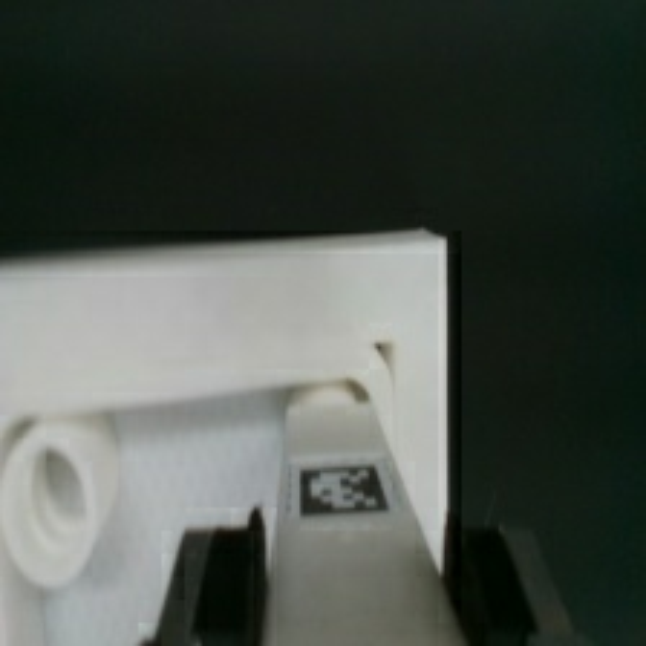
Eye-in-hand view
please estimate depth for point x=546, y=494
0.219 m
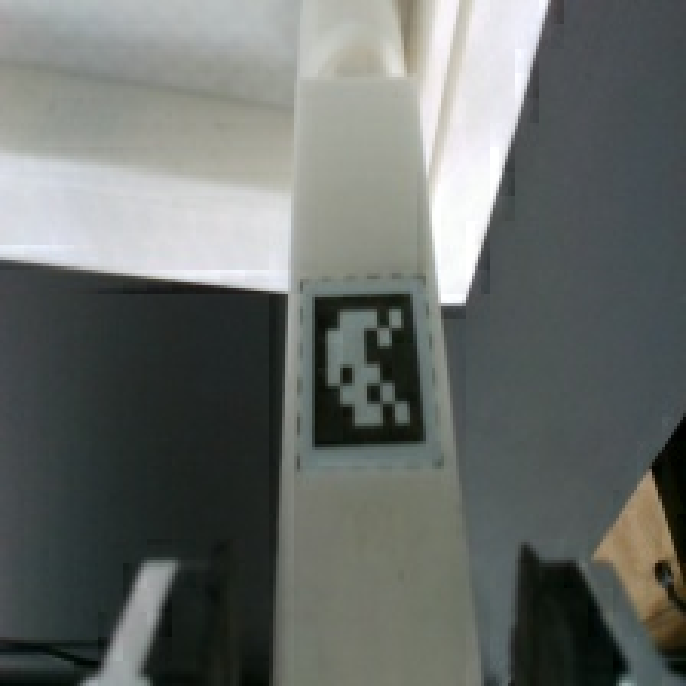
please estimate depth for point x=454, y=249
0.173 m
